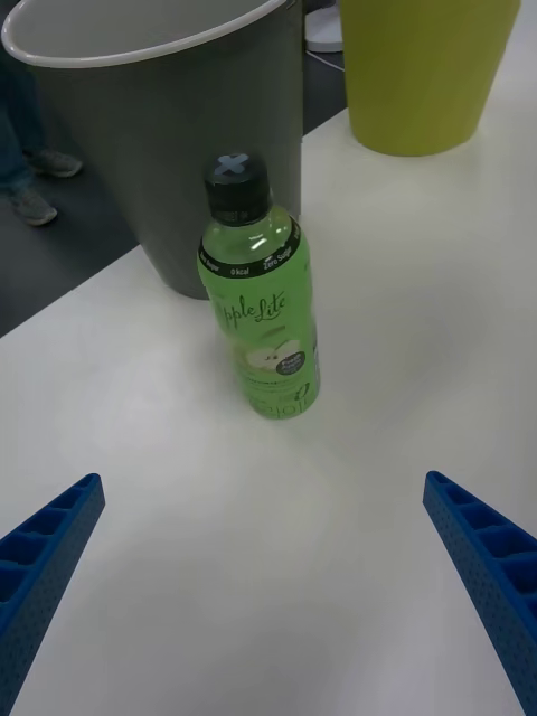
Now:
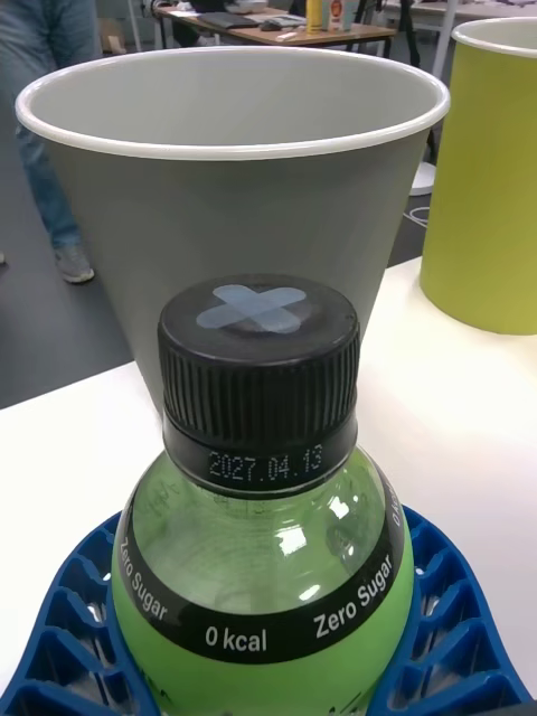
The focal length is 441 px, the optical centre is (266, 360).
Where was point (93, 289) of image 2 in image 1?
[61, 224]
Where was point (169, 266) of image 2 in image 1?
[149, 140]
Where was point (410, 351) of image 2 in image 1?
[348, 189]
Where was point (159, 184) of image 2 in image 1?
[131, 78]
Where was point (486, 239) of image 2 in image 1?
[389, 75]
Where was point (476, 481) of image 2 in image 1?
[405, 266]
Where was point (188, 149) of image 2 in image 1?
[145, 49]
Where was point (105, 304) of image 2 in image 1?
[77, 239]
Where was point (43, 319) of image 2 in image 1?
[23, 267]
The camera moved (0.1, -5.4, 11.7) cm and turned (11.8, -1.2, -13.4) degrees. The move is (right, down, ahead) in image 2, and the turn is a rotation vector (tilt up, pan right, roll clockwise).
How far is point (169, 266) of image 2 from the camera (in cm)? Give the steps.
Same point in image 1: (149, 140)
Lens distortion: small
With the camera's turn undone = (149, 140) rotated by (-11.8, 1.2, 13.4) degrees = (207, 226)
Disparity in y = 226 - 266 = -40 px
Pixels from centre = 226 - 360 = -134 px
Depth = (focal length × move down - pixels from centre × move ahead) / disparity = (441 × (-5.4) - (-134) × 11.7) / (-40) = (-2381.4 - (-1567.8)) / (-40) = -813.6 / (-40) = 20.3 cm
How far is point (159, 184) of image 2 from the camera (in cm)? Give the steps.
Same point in image 1: (131, 78)
Lens distortion: small
With the camera's turn undone = (131, 78) rotated by (-11.8, 1.2, 13.4) degrees = (206, 174)
Disparity in x = 206 - 159 = 47 px
Pixels from centre = 206 - 266 = -60 px
Depth = (focal length × move right - pixels from centre × move ahead) / disparity = (441 × 0.1 - (-60) × 11.7) / 47 = (44.1 - (-702)) / 47 = 746.1 / 47 = 15.9 cm
